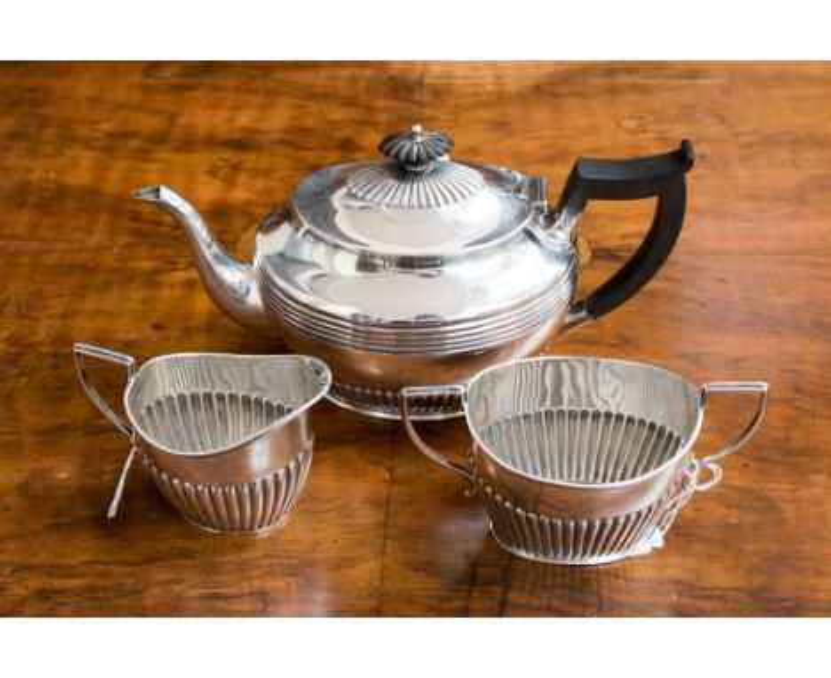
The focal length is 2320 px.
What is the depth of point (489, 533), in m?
1.07
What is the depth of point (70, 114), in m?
1.41
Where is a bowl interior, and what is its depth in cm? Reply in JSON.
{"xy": [583, 417], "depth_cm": 109.5}
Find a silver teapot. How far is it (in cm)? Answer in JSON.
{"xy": [430, 263], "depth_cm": 107.9}
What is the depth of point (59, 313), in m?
1.21
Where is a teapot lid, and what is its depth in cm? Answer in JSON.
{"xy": [412, 201], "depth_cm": 109.0}
